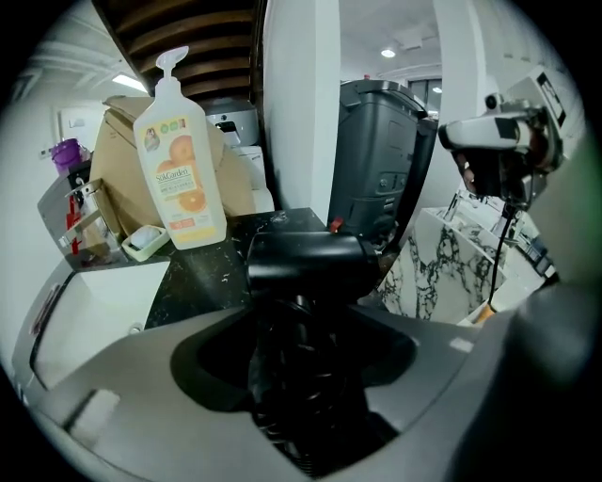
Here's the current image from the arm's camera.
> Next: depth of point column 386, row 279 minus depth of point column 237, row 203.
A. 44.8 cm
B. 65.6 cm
A
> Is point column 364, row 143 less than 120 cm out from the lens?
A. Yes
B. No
A
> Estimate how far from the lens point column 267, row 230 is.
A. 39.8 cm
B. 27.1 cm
B
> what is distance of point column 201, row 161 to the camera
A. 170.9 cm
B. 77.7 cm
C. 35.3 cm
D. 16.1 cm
D
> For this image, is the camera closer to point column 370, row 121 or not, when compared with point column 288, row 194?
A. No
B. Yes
B
